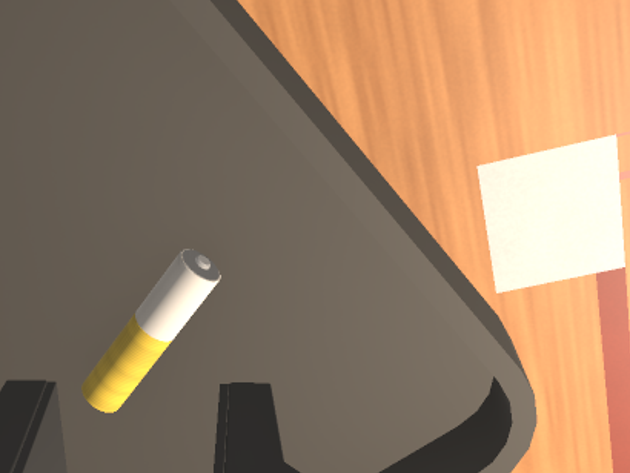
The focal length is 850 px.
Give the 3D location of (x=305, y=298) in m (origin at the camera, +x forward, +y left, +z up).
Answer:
(0.194, 0.002, -0.014)

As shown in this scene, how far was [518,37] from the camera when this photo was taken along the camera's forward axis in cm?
17.2

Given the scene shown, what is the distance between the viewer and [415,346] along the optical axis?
0.200 m

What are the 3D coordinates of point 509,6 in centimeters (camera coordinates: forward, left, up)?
(16.9, -3.7, 4.4)

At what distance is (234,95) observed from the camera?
0.172 meters

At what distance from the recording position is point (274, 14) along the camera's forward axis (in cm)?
16.8

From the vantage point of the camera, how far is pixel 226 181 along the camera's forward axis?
180 mm

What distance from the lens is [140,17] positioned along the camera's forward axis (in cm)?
16.4

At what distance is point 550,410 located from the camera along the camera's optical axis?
0.214m

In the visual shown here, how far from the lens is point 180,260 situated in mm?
180

